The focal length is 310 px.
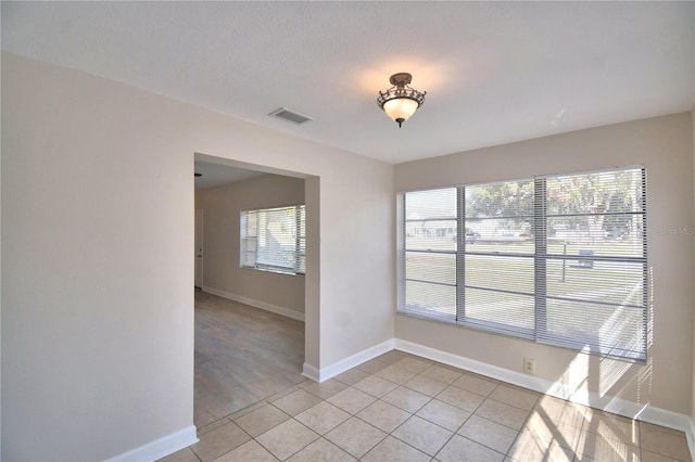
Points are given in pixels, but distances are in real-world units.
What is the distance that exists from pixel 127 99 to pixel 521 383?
4.25 metres

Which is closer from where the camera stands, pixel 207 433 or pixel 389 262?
pixel 207 433

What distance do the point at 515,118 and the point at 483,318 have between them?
2164mm

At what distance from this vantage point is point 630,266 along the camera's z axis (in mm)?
2672

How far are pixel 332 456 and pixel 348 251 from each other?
2005mm

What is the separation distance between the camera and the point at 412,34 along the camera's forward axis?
1.54 m

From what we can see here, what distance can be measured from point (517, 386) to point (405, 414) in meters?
1.34

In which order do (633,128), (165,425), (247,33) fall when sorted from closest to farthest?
(247,33)
(165,425)
(633,128)

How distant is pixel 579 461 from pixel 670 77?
2.61 metres

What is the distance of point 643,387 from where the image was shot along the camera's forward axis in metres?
2.59

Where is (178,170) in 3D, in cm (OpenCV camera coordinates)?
(-126, -45, 229)

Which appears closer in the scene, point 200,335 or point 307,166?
point 307,166

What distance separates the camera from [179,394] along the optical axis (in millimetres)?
2287

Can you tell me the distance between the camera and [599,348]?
279cm

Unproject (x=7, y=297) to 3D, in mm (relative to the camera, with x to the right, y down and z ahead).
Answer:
(-1847, 362, 1668)

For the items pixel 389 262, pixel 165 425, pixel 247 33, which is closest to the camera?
pixel 247 33

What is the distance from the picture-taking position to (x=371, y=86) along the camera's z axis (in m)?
2.07

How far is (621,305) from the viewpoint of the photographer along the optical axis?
8.87 feet

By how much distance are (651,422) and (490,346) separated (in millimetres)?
1306

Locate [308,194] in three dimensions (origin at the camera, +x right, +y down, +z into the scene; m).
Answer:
(-0.43, -0.41, 3.47)

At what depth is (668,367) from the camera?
2.49 m

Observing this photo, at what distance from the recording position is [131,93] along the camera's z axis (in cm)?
209

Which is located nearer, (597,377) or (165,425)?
(165,425)
